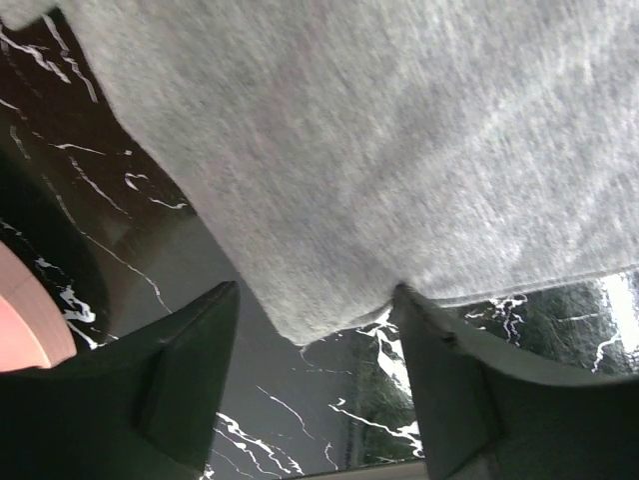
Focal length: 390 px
Input: how far to the grey cloth at <357, 145> from the fingertips
[A] 5.9 cm [B] 1.4 cm [C] 3.6 cm [D] 2.2 cm
Output: [A] 5.9 cm
